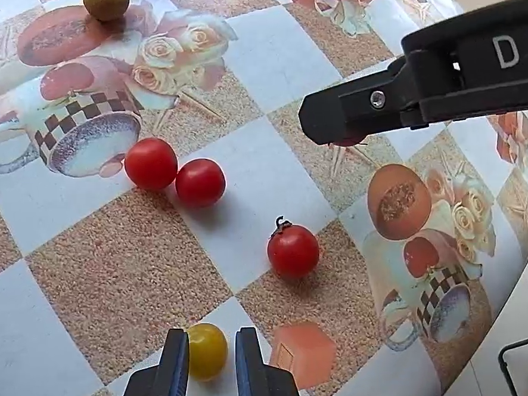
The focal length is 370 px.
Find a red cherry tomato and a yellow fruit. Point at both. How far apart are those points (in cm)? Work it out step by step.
Red cherry tomato: pixel (294, 247), depth ≈ 14.6 cm
Yellow fruit: pixel (208, 342), depth ≈ 13.4 cm
Difference in the image plane ≈ 4.9 cm
Depth difference = 14.6 - 13.4 = 1.2 cm
Total distance = √(difference in the image plane² + depth difference²) = √(4.9² + 1.2²) = 5.0 cm
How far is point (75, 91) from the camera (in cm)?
15.3
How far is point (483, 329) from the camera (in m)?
0.179
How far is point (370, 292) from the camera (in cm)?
16.7
